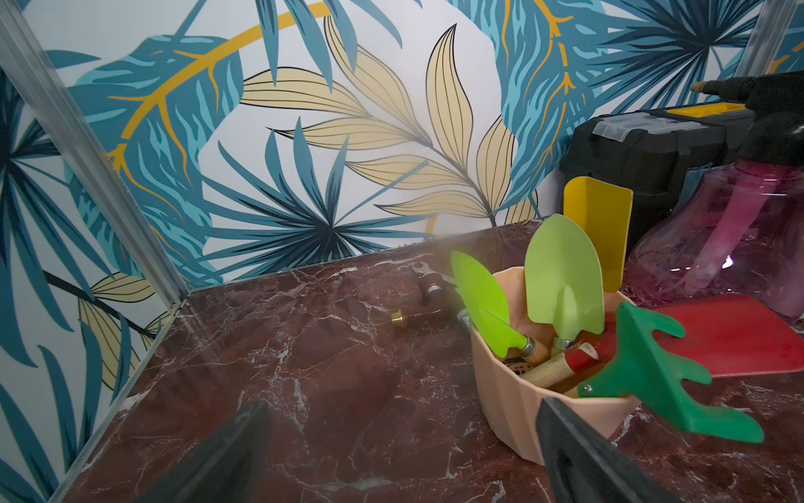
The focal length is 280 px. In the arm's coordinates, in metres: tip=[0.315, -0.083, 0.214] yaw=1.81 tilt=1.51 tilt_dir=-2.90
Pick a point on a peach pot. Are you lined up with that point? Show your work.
Peach pot: at (513, 392)
Spot straight below the gripper: below the image
Error right in the image ≈ 0.075 m
Error up in the image ≈ 0.069 m
Image right, in the arm's axes = (cos(yaw), sin(yaw)) = (cos(1.81), sin(1.81)) = (-0.237, 0.972)
Image up, in the arm's axes = (-sin(yaw), cos(yaw)) = (-0.972, -0.237)
Move = error right * image right + error up * image up = 0.075 * (-0.237, 0.972) + 0.069 * (-0.972, -0.237) = (-0.085, 0.057) m
Goal = tip + move = (0.315, -0.083) + (-0.085, 0.057) = (0.230, -0.026) m
Length of the move = sqrt((-0.085)^2 + 0.057^2) = 0.102 m
Lined up (within 0.02 m)? 0.102 >= 0.02, so no
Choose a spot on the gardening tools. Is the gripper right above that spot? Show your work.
Gardening tools: at (563, 279)
Spot straight below the gripper: below the image
Error right in the image ≈ 0.147 m
Error up in the image ≈ 0.155 m
Image right, in the arm's axes = (cos(yaw), sin(yaw)) = (cos(1.81), sin(1.81)) = (-0.237, 0.972)
Image up, in the arm's axes = (-sin(yaw), cos(yaw)) = (-0.972, -0.237)
Move = error right * image right + error up * image up = 0.147 * (-0.237, 0.972) + 0.155 * (-0.972, -0.237) = (-0.185, 0.106) m
Goal = tip + move = (0.315, -0.083) + (-0.185, 0.106) = (0.130, 0.023) m
Length of the move = sqrt((-0.185)^2 + 0.106^2) = 0.213 m
Lined up (within 0.02 m)? 0.213 >= 0.02, so no
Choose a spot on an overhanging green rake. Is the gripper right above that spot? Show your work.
Overhanging green rake: at (660, 374)
Spot straight below the gripper: below the image
Error right in the image ≈ 0.140 m
Error up in the image ≈ 0.044 m
Image right, in the arm's axes = (cos(yaw), sin(yaw)) = (cos(1.81), sin(1.81)) = (-0.237, 0.972)
Image up, in the arm's axes = (-sin(yaw), cos(yaw)) = (-0.972, -0.237)
Move = error right * image right + error up * image up = 0.140 * (-0.237, 0.972) + 0.044 * (-0.972, -0.237) = (-0.076, 0.126) m
Goal = tip + move = (0.315, -0.083) + (-0.076, 0.126) = (0.239, 0.043) m
Length of the move = sqrt((-0.076)^2 + 0.126^2) = 0.147 m
Lined up (within 0.02 m)? 0.147 >= 0.02, so no
